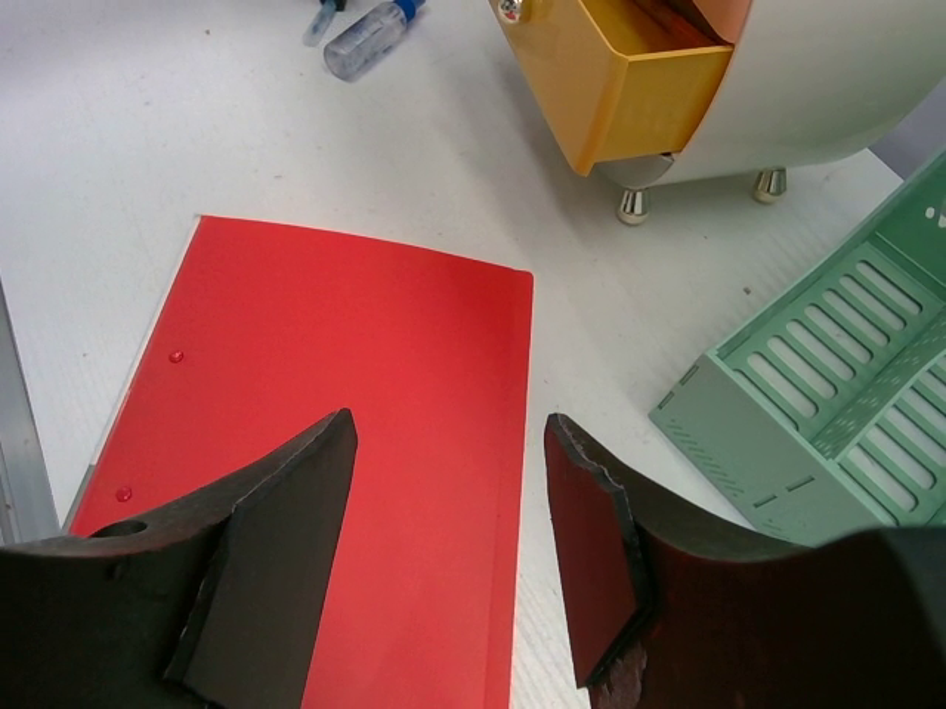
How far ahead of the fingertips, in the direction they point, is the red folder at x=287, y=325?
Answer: 17.8 centimetres
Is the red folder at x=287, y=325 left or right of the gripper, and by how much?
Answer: 11.8 centimetres to the left
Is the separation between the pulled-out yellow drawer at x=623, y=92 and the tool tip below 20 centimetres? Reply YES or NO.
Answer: NO
